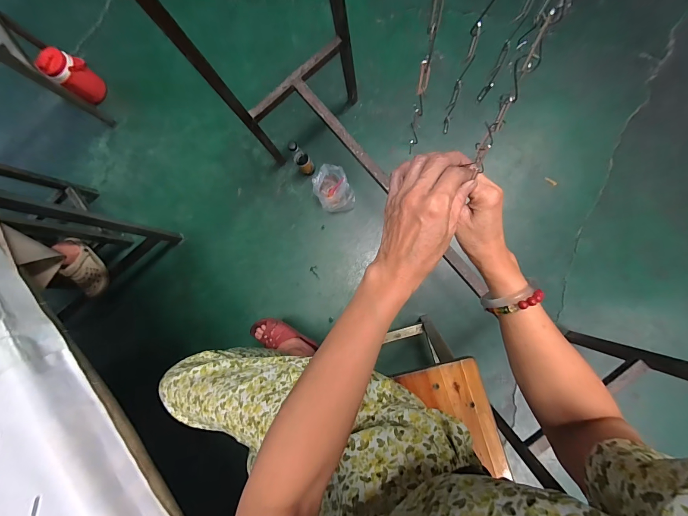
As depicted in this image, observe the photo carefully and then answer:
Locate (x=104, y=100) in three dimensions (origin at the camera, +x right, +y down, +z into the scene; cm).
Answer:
(-106.9, -70.3, 141.1)

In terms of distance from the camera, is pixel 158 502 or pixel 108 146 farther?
pixel 108 146

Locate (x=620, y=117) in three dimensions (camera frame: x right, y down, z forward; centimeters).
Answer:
(97.5, -49.6, 111.1)

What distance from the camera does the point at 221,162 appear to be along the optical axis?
132.9 centimetres

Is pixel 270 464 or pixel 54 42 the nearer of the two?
pixel 270 464

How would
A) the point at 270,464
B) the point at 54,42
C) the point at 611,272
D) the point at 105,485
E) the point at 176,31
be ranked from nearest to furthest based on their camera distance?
1. the point at 270,464
2. the point at 105,485
3. the point at 176,31
4. the point at 611,272
5. the point at 54,42

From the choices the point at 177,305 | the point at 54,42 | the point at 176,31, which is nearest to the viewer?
the point at 176,31

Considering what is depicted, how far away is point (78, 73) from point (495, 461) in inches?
76.21

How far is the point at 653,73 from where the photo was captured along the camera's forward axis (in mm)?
1093

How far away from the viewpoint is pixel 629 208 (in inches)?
42.37

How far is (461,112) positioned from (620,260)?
76.1 cm

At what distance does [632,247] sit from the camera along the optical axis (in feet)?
3.637

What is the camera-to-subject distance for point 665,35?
1093 mm

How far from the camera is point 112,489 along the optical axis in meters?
0.463

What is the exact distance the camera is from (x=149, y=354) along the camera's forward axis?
1185mm

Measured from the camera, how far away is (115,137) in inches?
56.50

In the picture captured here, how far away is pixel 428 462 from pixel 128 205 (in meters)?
1.562

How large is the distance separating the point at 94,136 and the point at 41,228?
614 millimetres

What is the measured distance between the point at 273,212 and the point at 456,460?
1.073m

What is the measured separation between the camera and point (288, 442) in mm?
246

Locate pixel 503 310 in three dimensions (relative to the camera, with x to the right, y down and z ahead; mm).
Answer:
(176, 58, 349)

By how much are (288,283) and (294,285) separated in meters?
0.023

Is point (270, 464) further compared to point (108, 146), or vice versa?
point (108, 146)
